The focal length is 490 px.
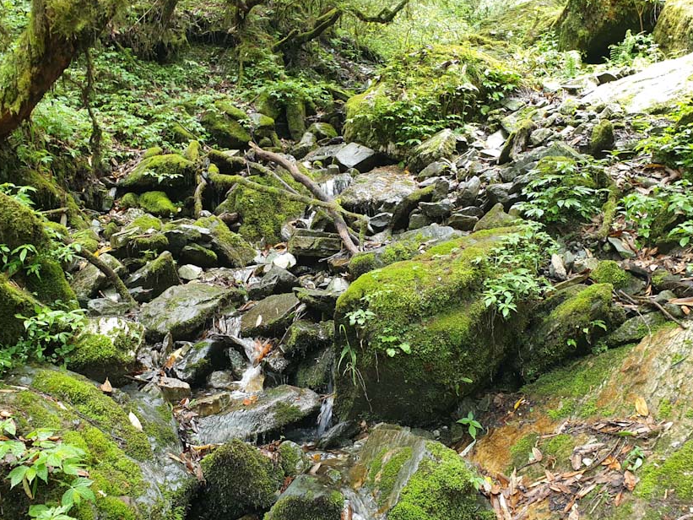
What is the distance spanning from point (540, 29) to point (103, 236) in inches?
504

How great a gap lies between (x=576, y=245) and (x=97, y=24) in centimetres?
664

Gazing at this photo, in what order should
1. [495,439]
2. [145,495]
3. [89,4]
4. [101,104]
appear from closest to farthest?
[145,495] → [495,439] → [89,4] → [101,104]

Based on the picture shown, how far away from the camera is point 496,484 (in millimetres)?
3963

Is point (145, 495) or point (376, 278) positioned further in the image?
point (376, 278)

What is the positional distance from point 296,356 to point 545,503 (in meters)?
2.98

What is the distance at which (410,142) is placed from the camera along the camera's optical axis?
1000 cm

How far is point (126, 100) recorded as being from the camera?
12051 mm

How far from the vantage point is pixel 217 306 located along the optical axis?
256 inches

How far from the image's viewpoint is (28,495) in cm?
266

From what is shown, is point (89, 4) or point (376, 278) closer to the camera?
point (376, 278)

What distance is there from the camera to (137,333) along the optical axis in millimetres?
5086

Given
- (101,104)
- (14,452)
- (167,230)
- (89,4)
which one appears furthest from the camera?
(101,104)

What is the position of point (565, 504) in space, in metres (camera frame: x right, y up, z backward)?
(1.54, -1.72, -3.56)

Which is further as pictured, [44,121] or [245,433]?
[44,121]

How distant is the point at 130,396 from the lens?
457cm

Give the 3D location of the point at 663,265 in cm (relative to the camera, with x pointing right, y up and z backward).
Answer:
(303, -5, -481)

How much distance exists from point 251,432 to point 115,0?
577cm

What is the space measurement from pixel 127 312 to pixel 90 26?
379 centimetres

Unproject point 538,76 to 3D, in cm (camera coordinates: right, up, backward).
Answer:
(439, 422, -1138)

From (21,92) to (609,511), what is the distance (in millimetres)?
7882

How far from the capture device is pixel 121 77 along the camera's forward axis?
1254 cm

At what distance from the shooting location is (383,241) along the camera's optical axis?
7501mm
